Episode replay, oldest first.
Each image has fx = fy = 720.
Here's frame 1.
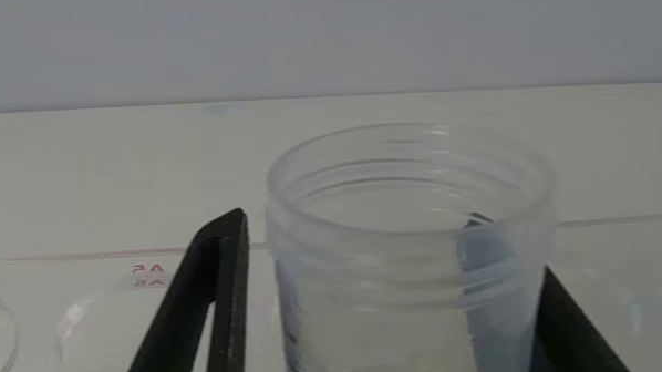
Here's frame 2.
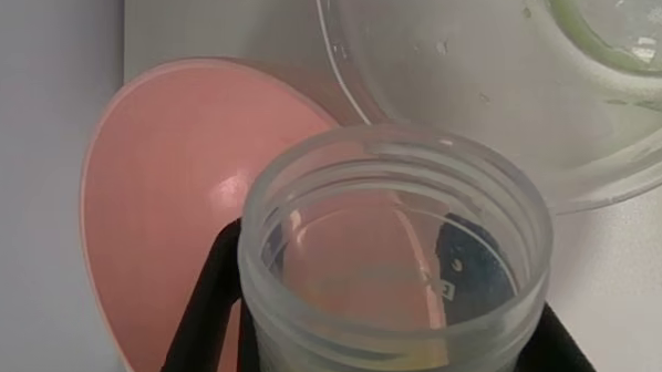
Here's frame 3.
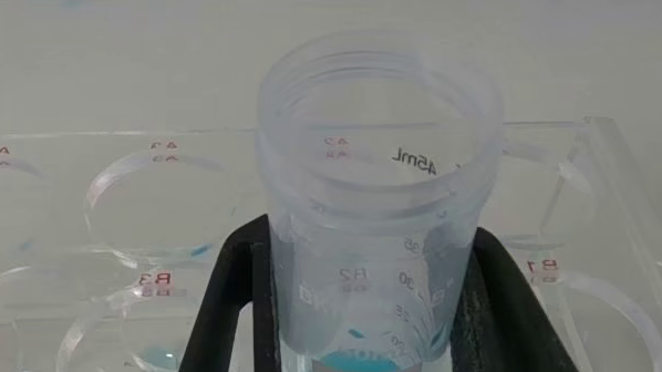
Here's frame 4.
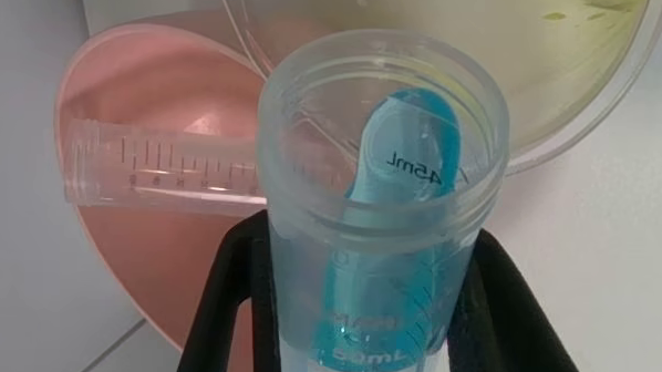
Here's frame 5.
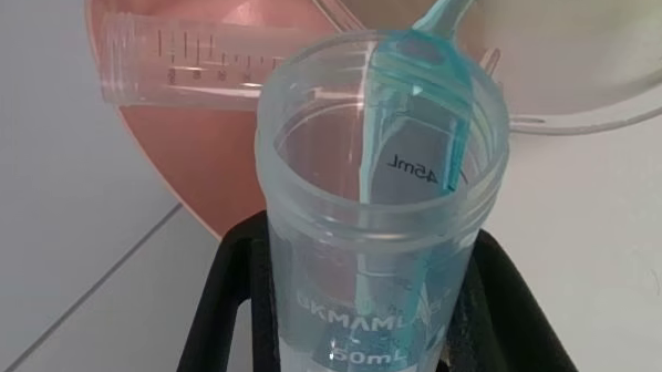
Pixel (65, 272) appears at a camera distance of 15.3 in.
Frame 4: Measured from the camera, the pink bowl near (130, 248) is 11.5 in away.
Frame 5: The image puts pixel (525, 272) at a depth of 13.1 in.
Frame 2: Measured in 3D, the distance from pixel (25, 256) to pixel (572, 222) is 9.5 in.
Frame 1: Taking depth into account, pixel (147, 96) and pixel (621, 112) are 10.2 in apart.
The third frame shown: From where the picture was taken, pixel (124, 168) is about 10.4 in away.
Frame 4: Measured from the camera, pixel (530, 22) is 9.0 in away.
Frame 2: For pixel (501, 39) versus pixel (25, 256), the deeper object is pixel (25, 256).
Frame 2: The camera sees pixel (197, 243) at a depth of 11.4 in.
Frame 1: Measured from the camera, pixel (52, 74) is 15.1 in away.
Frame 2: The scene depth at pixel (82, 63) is 12.7 in.
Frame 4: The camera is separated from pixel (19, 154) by 13.0 in.
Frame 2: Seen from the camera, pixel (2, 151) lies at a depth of 11.8 in.
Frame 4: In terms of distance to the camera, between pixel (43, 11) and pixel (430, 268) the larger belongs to pixel (43, 11).
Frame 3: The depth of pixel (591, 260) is 9.6 in.
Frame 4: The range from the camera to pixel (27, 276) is 14.1 in.
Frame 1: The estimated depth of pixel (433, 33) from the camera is 15.7 in.
